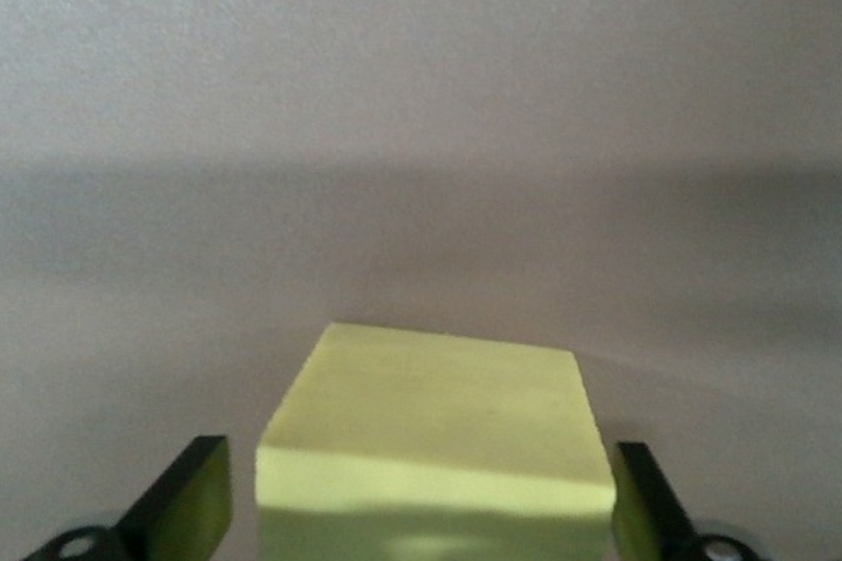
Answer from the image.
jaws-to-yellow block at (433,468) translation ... 0.5 centimetres to the right, 2.6 centimetres up and 5.1 centimetres back
